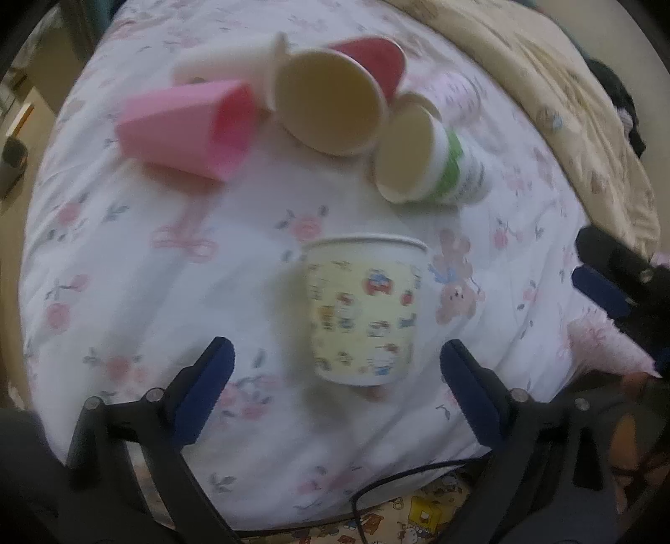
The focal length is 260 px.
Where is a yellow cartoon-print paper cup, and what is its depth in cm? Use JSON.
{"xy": [362, 309], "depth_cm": 11.5}
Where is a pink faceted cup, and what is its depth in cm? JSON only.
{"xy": [188, 129], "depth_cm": 11.0}
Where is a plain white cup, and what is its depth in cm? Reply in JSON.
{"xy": [235, 62], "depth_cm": 12.5}
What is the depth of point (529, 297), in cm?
20.6
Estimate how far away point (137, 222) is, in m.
0.14
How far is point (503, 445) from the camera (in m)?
0.05
